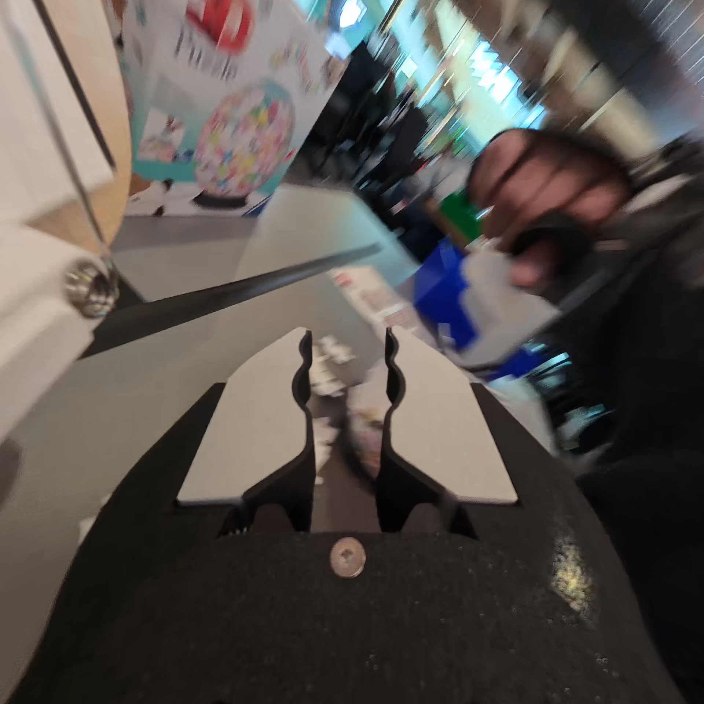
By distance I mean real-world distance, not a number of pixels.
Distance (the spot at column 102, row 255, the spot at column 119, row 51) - 7.9 inches
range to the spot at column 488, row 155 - 7.4 inches
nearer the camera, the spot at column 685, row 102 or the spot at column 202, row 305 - the spot at column 202, row 305
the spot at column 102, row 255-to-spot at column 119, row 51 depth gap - 3.8 inches
